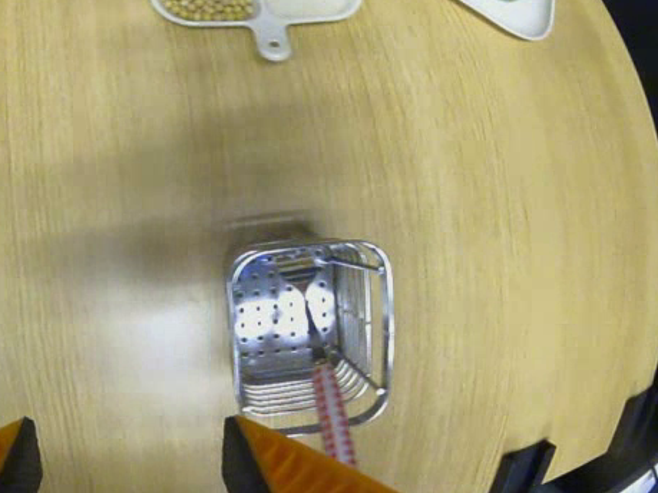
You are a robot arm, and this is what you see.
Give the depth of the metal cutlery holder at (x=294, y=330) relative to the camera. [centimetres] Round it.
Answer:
30 centimetres
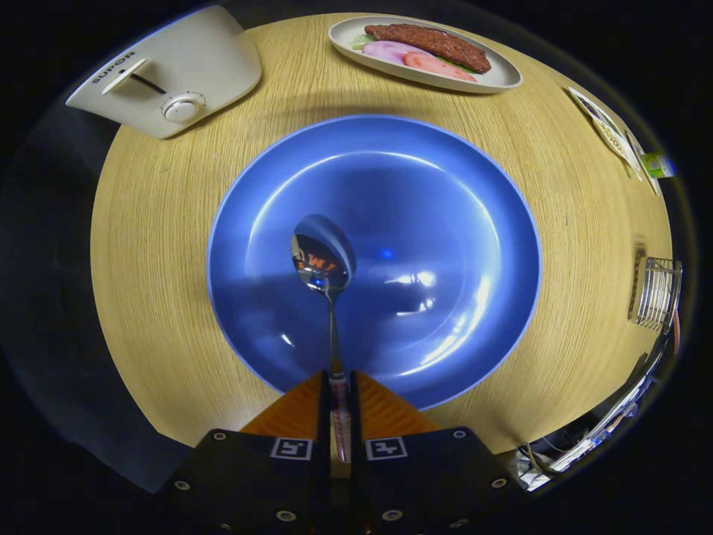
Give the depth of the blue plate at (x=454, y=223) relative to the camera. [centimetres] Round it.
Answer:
15 centimetres
